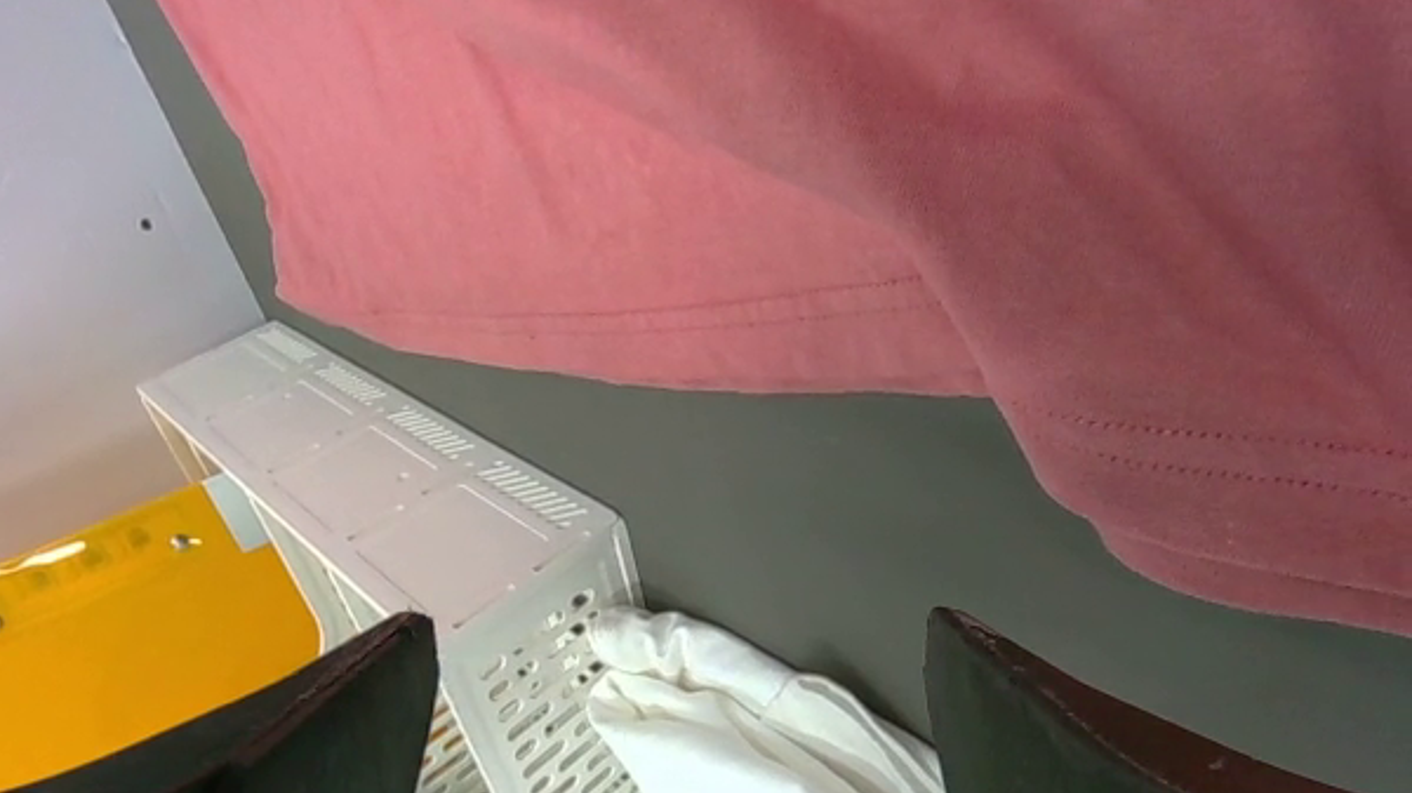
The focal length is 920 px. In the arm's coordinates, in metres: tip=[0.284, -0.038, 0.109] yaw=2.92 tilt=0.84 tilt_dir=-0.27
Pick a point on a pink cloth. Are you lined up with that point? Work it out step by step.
Pink cloth: pixel (1090, 187)
Going straight down, the gripper lands at: (990, 404)
Offset right in the image ≈ 0.007 m
Offset up in the image ≈ 0.051 m
Image right, in the arm's axes = (cos(yaw), sin(yaw)) = (cos(2.92), sin(2.92)) = (-0.976, 0.220)
Image up, in the arm's axes = (-sin(yaw), cos(yaw)) = (-0.220, -0.976)
Move = offset right × image right + offset up × image up = 0.007 × (-0.976, 0.220) + 0.051 × (-0.220, -0.976) = (-0.018, -0.048) m
Target = tip + move = (0.284, -0.038) + (-0.018, -0.048) = (0.266, -0.086) m
Length of the move = √((-0.018)² + (-0.048)²) = 0.051 m
Lined up (within 0.02 m)? 0.051 ≥ 0.02, so no
